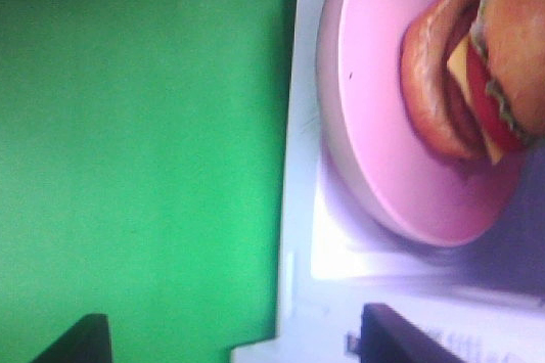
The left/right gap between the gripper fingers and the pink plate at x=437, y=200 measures 13.4 cm right.
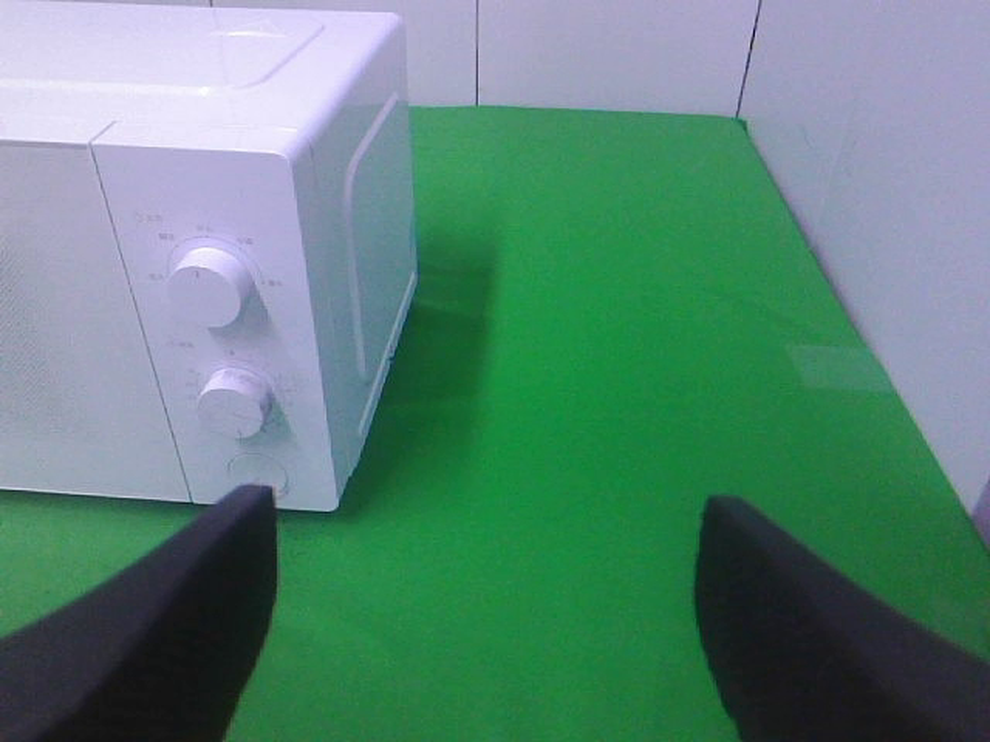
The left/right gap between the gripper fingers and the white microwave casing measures 13.3 cm left.
